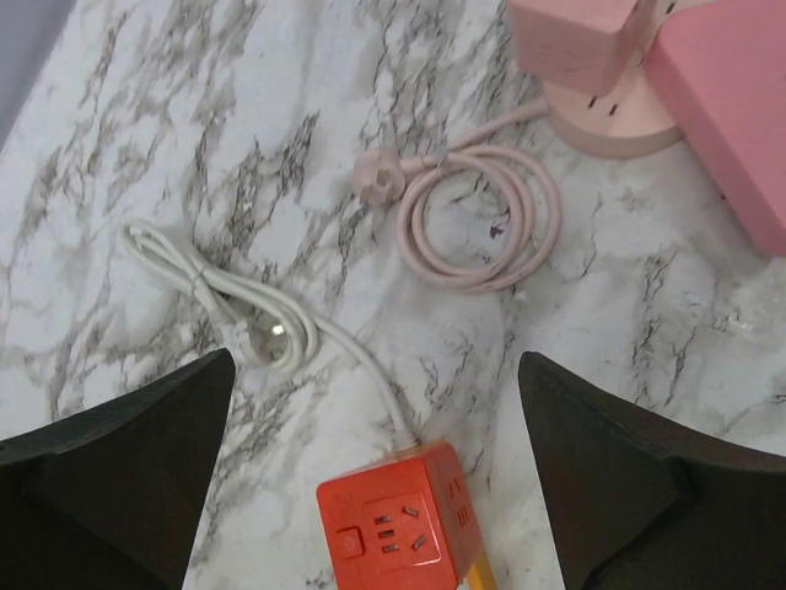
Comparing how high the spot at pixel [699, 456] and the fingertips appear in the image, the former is lower.
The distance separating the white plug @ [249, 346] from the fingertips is 7.1 inches.
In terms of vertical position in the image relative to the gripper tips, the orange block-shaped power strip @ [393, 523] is further down.
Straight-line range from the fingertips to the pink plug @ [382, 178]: 7.7 inches.
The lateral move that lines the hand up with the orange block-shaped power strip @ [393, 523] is 0.2 inches right.
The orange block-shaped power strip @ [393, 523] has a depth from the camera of 8.7 inches.
